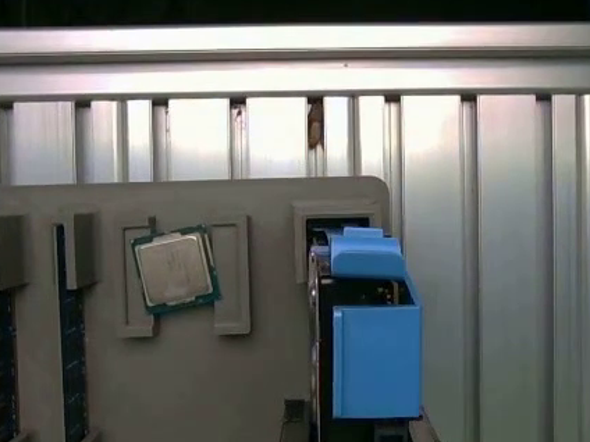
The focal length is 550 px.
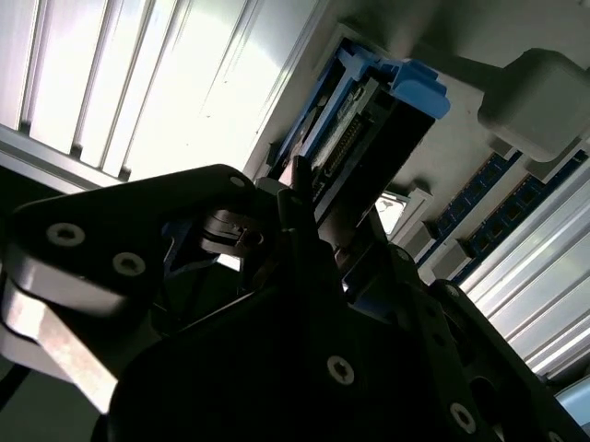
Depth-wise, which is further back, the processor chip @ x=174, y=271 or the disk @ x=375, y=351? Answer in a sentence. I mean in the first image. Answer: Depth comparison of the processor chip @ x=174, y=271 and the disk @ x=375, y=351: the farther is the processor chip.
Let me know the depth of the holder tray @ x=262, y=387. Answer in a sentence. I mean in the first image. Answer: The estimated depth of the holder tray @ x=262, y=387 from the camera is 280 millimeters.
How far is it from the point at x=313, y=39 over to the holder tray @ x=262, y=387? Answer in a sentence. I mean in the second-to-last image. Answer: A straight line from the point at x=313, y=39 to the holder tray @ x=262, y=387 would be 179 millimeters long.
